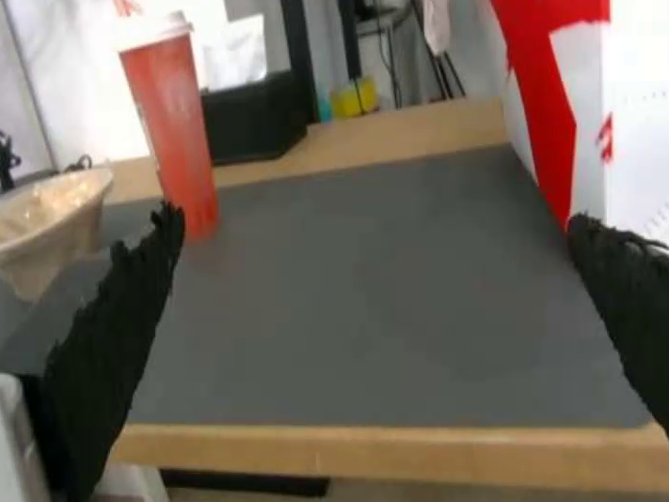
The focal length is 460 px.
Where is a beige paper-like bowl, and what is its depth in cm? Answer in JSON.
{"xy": [33, 251], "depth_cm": 44.6}
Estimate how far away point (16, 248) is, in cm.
43.0
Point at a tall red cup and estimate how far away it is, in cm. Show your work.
Location: (155, 53)
Edge pixels: (145, 131), (203, 122)
Apparent size = √((203 - 145)² + (131 - 122)²) = 59 px
Physical size ≈ 6.4 cm
Distance from the camera = focal length × physical size / apparent size = 460 × 6.4 / 59 = 49.9 cm
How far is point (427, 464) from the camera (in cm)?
25.1
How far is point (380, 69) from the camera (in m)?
1.98
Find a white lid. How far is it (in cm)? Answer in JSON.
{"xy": [139, 29], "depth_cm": 47.3}
